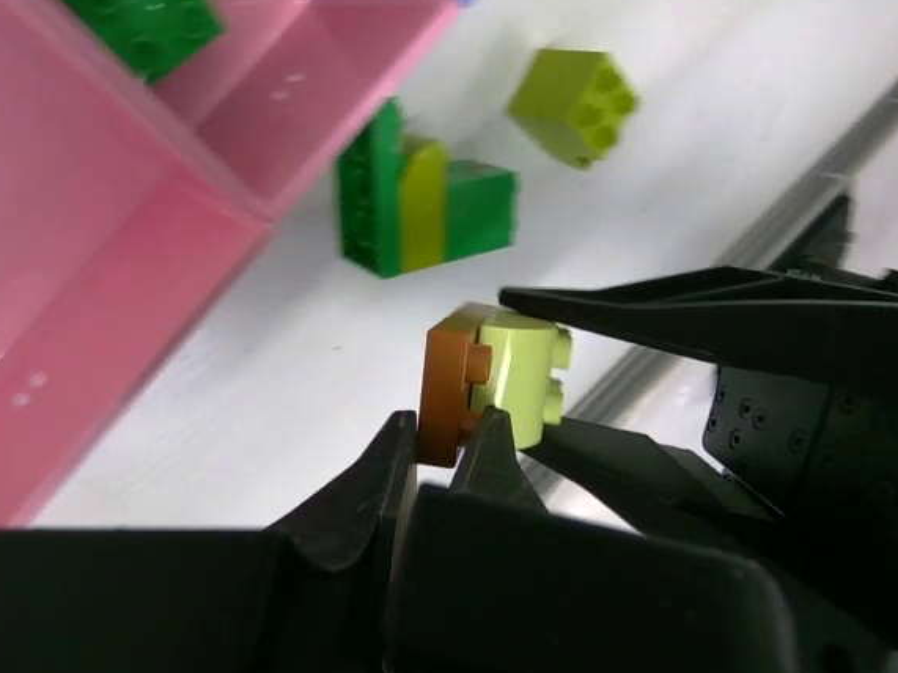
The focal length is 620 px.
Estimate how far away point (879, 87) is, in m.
0.51
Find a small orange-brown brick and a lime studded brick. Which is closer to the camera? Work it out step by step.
Small orange-brown brick: at (445, 390), depth ~ 14.0 cm
Lime studded brick: at (574, 104), depth ~ 24.8 cm
Depths: 14.0 < 24.8
Closer to the camera: small orange-brown brick
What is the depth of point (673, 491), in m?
0.16
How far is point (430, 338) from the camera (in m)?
0.14
